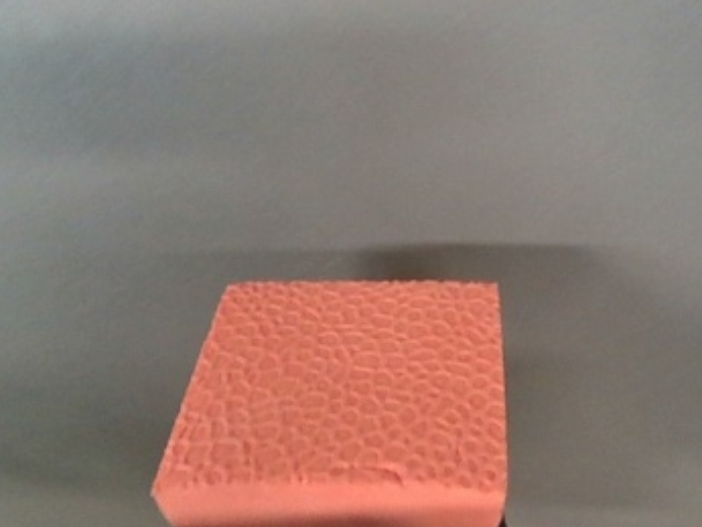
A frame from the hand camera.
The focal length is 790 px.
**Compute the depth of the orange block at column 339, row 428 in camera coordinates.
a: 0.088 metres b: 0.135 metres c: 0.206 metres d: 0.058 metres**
b: 0.135 metres

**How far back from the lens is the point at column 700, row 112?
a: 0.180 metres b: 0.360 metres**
a: 0.180 metres

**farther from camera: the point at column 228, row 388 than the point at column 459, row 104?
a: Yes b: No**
b: No

